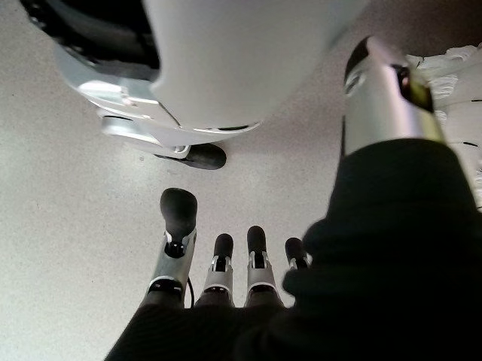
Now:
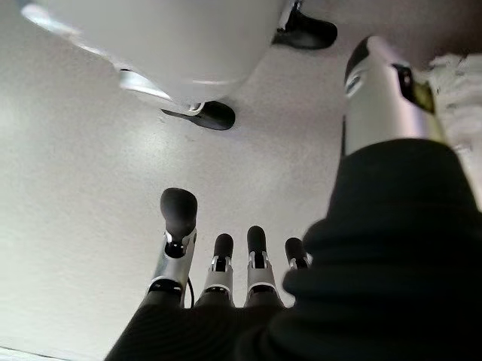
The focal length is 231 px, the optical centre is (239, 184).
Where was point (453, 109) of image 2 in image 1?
hidden
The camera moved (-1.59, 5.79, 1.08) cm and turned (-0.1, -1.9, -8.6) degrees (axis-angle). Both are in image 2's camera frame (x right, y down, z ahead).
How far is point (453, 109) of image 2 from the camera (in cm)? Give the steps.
In image 1: hidden, so can't triangulate
Estimated depth ≈ 43.0 cm
